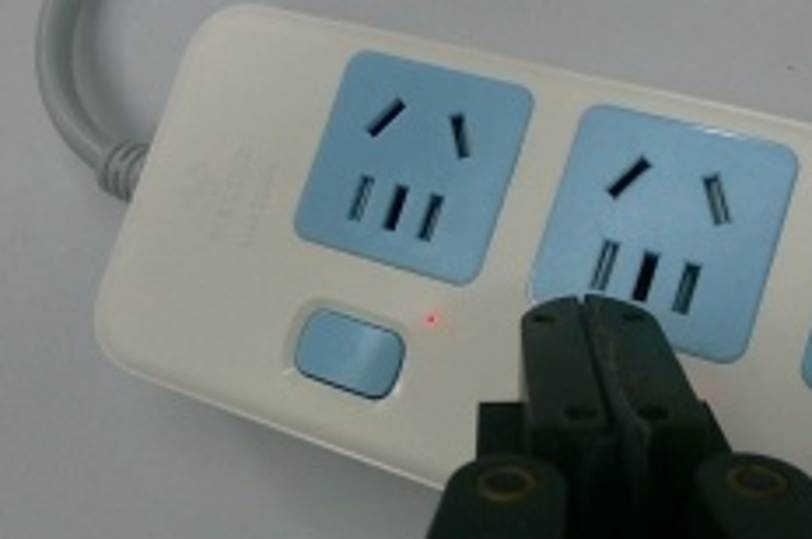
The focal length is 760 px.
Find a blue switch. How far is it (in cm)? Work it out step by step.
Location: (348, 351)
Edges: (303, 337), (396, 370)
Apparent size = sqrt((396 - 303)^2 + (370 - 337)^2) = 99 px
True size: about 1.7 cm
Depth = focal length * true size / apparent size = 760 * 1.7 / 99 = 13.1 cm
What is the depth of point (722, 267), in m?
0.113
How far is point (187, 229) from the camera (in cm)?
13.2
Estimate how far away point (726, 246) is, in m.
0.113
